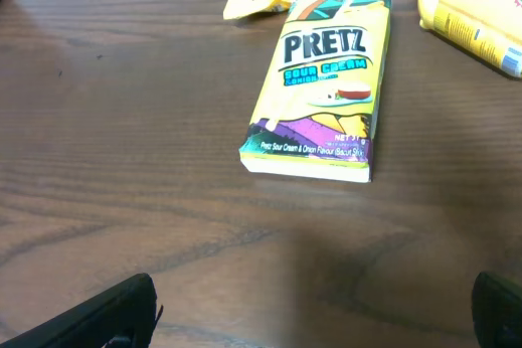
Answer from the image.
If the yellow packet at (516,31) gets towed away from the middle of the image, which side goes first, right or left?
1. right
2. left
1.

If the yellow pack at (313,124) and the yellow packet at (516,31) swapped places, would the yellow pack end up farther left in the picture?
1. yes
2. no
2.

Working up from the photo's lower edge, would the yellow pack be met later than the yellow packet at (516,31)?
1. no
2. yes
1.

